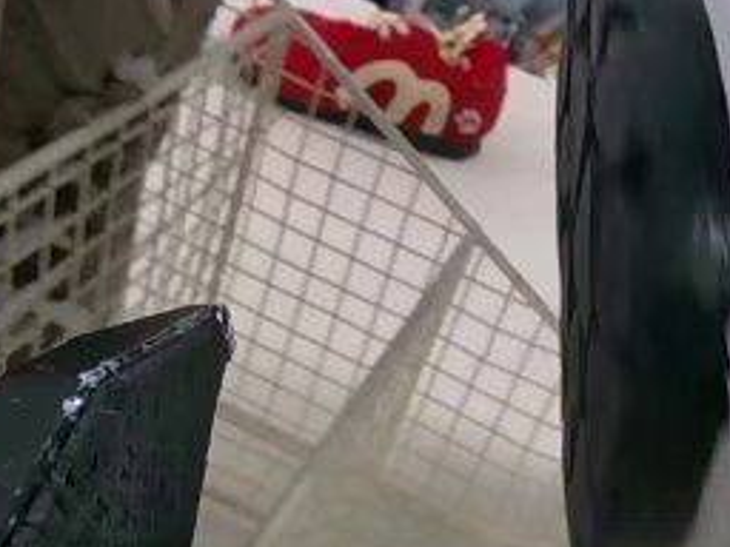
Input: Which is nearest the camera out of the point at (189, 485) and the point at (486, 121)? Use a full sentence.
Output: Of the point at (189, 485) and the point at (486, 121), the one in front from the camera's view is the point at (189, 485).
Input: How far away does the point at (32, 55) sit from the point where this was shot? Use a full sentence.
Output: The camera sees the point at (32, 55) at a depth of 9.2 inches.
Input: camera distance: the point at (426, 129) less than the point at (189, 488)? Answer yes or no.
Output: no
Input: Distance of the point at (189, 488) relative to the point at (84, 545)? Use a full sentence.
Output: The segment joining the point at (84, 545) and the point at (189, 488) has a length of 0.8 inches.
